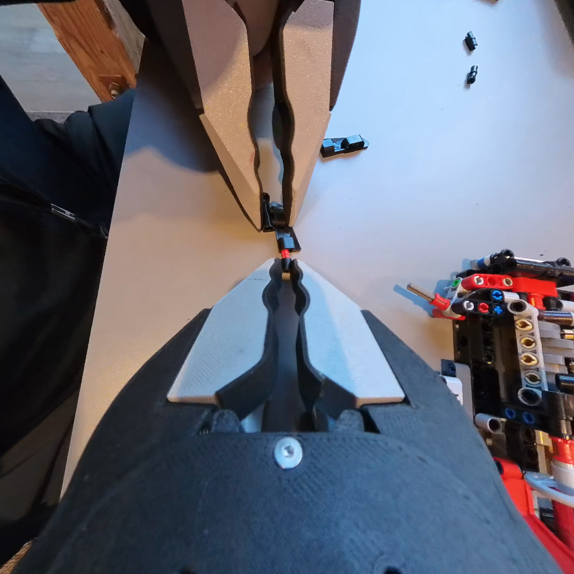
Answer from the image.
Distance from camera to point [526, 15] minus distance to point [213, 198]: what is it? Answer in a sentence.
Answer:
The offset in depth of point [526, 15] relative to point [213, 198] is 6.4 cm.
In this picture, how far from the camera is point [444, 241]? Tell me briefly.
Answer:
The distance between the lens and point [444, 241] is 16.7 cm.
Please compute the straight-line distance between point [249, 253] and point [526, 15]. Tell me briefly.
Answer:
Point [249, 253] and point [526, 15] sit about 35.7 cm from each other.
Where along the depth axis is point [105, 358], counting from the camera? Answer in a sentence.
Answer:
The estimated depth of point [105, 358] from the camera is 13.8 cm.
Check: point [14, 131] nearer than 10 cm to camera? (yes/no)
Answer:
No
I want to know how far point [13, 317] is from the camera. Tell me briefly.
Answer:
Point [13, 317] lies at roughly 15.8 cm from the camera.
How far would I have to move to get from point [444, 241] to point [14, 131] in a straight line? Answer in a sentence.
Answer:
The segment joining point [444, 241] and point [14, 131] has a length of 32.5 cm.
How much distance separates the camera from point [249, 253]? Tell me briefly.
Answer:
Point [249, 253] is at a depth of 15.9 cm.
